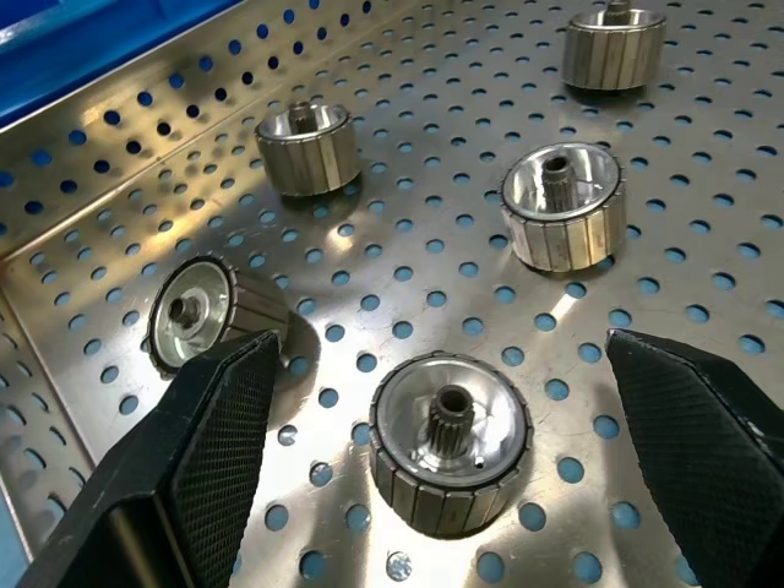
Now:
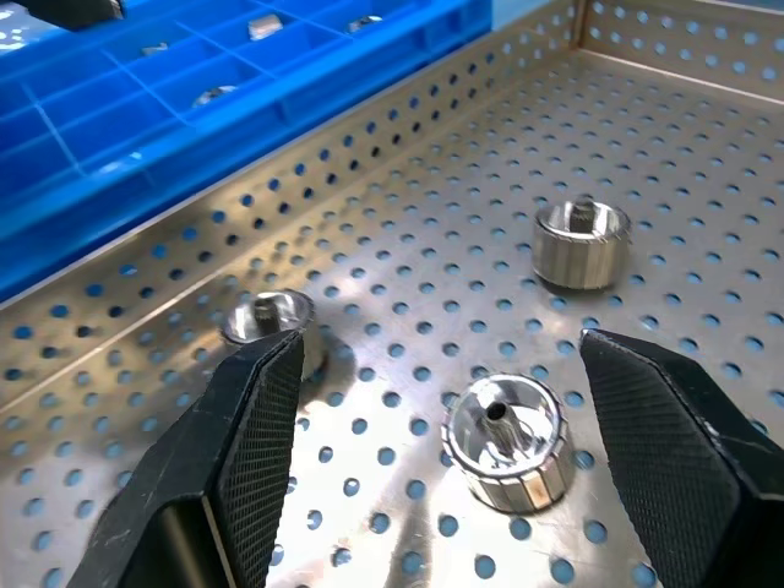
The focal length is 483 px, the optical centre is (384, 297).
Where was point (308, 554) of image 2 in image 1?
[363, 328]
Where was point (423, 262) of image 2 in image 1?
[449, 87]
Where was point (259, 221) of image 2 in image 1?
[272, 63]
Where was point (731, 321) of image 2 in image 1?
[770, 108]
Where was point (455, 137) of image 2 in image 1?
out of view
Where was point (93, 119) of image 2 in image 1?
out of view
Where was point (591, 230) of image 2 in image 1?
[628, 25]
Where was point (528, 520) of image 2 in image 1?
[582, 281]
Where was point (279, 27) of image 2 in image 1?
out of view
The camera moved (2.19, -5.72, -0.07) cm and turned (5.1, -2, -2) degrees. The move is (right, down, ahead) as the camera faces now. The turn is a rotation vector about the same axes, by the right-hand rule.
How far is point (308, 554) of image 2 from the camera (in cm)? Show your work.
Same point in image 1: (363, 328)
Lens distortion: small
With the camera's turn undone = (363, 328) rotated by (-5.1, 2, 2) degrees = (378, 371)
Shift in y = 371 - 554 = -183 px
Pixels from centre = 371 - 297 = 74 px
Depth = (focal length × move down - pixels from centre × move ahead) / shift = (483 × (-5.72) - 74 × (-0.07)) / (-183) = (-2762.76 - (-5.18)) / (-183) = -2757.58 / (-183) = 15.1 cm
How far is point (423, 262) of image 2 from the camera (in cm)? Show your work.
Same point in image 1: (449, 87)
Lens distortion: small
With the camera's turn undone = (449, 87) rotated by (-5.1, 2, 2) degrees = (470, 138)
Shift in y = 138 - 262 = -124 px
Pixels from centre = 138 - 297 = -159 px
Depth = (focal length × move down - pixels from centre × move ahead) / shift = (483 × (-5.72) - (-159) × (-0.07)) / (-124) = (-2762.76 - 11.13) / (-124) = -2773.89 / (-124) = 22.4 cm
